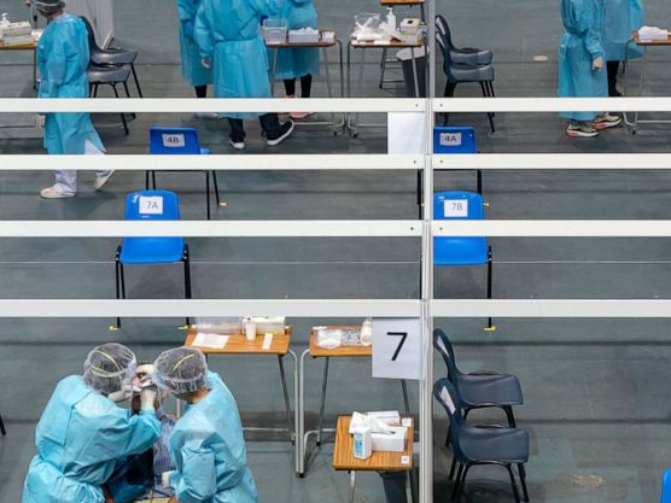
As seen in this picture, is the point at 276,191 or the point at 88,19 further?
the point at 88,19

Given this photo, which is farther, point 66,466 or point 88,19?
point 88,19

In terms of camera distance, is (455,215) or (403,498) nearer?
(403,498)

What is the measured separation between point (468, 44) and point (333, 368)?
23.9 ft

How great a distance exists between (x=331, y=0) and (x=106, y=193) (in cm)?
627

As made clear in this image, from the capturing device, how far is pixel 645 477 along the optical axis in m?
8.30

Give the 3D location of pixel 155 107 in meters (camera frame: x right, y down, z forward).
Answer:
(-0.96, -0.77, 8.06)

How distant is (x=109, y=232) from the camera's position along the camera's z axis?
631cm

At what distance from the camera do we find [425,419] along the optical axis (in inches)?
242

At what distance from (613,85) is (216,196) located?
13.9ft

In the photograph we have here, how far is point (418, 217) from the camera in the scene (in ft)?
38.0

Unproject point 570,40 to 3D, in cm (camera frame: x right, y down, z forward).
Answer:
(202, -182, 1284)

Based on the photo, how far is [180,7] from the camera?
44.4 feet

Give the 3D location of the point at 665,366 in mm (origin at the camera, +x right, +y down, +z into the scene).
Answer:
(2086, 725, 9397)

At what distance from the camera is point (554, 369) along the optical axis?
9386mm

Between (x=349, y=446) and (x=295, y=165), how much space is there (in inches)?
55.5

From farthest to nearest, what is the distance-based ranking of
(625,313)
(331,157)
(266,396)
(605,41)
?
1. (605,41)
2. (266,396)
3. (331,157)
4. (625,313)

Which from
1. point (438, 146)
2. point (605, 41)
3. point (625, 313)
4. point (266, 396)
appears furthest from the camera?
point (605, 41)

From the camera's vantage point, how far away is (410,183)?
12.3m

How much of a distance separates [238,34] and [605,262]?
12.6 feet

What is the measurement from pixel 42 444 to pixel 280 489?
5.66 feet

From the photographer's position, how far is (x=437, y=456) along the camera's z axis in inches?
336

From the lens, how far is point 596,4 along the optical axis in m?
12.6
